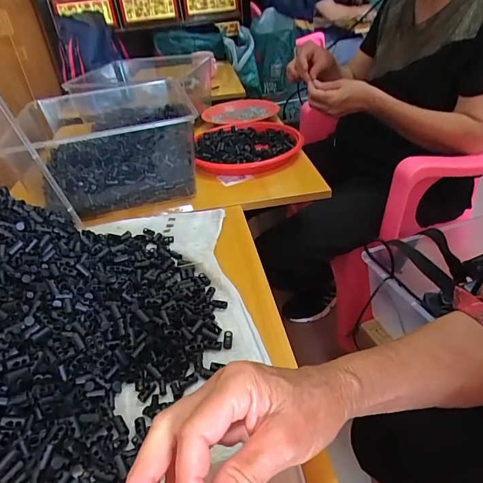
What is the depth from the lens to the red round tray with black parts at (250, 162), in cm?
80.9
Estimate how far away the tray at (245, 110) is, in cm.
106.1
